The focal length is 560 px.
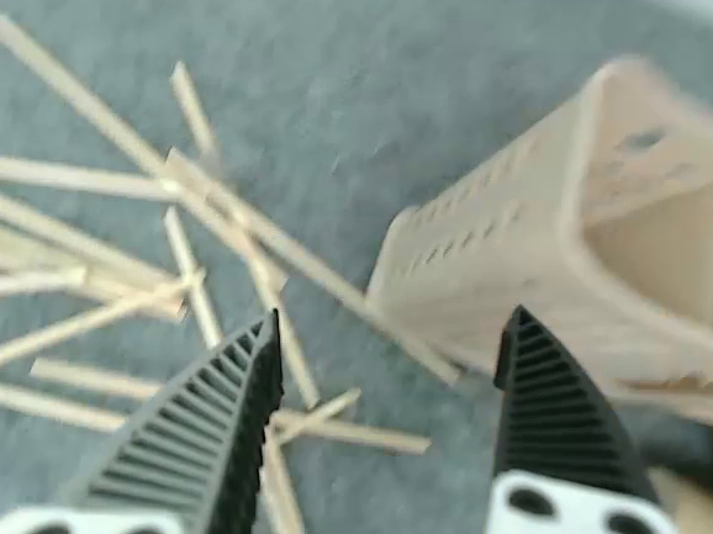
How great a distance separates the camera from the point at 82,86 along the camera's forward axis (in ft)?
1.076

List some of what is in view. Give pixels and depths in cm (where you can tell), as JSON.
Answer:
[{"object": "wooden chopsticks", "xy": [209, 215], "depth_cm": 31.7}, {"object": "basket", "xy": [505, 259]}, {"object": "grey carpet", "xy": [357, 100], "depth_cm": 36.7}]

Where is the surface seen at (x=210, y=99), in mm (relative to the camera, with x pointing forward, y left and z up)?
(344, 91, 104)

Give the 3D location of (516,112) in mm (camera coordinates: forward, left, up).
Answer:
(397, -113, 109)

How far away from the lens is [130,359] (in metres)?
0.286

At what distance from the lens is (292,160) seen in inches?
13.47

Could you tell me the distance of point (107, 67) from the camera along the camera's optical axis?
1.100 feet

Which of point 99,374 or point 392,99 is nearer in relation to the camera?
point 99,374

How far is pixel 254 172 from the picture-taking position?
33.4cm

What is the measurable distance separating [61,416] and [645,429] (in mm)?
336

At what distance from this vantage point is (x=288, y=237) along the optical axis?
325mm

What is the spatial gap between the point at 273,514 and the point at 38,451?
0.385 ft

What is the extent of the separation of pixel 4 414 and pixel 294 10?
29.8cm

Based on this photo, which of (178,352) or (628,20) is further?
(628,20)

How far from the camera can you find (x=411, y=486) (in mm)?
305

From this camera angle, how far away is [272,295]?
0.313 m

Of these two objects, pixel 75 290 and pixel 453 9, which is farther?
pixel 453 9

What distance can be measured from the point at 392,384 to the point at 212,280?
117 millimetres
